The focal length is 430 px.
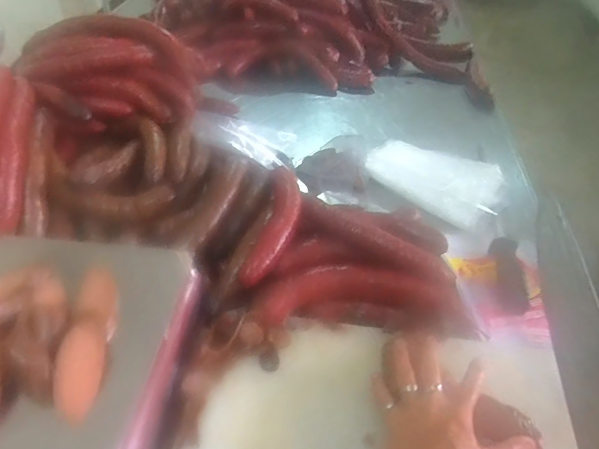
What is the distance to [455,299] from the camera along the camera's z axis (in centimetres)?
54.5

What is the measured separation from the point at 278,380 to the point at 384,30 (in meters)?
0.99

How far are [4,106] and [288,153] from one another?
47.2 centimetres

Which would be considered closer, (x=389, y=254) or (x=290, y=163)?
(x=389, y=254)

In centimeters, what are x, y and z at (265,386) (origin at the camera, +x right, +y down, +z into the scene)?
(-3.7, 17.5, 45.7)

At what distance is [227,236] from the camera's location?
1.883 feet

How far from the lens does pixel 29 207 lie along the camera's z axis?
557mm

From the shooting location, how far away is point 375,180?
760 millimetres

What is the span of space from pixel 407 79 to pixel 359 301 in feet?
2.54

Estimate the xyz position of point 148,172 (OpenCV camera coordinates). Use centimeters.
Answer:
(-22.1, -7.7, 61.2)

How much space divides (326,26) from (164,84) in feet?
1.73

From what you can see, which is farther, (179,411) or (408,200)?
(408,200)

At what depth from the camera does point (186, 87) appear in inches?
28.63

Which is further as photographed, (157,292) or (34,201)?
(34,201)

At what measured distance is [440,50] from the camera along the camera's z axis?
1177 mm

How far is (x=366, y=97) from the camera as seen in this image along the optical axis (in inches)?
40.10

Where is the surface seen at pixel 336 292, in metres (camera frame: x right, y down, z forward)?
(0.044, 0.083, 0.520)

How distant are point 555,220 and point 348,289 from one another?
0.23 metres

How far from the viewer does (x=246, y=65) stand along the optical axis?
1015 mm

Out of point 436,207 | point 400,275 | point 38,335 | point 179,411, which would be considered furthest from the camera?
point 436,207

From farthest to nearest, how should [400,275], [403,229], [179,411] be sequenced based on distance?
[403,229], [400,275], [179,411]

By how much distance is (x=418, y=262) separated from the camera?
1.718ft

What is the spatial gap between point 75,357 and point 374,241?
350 mm
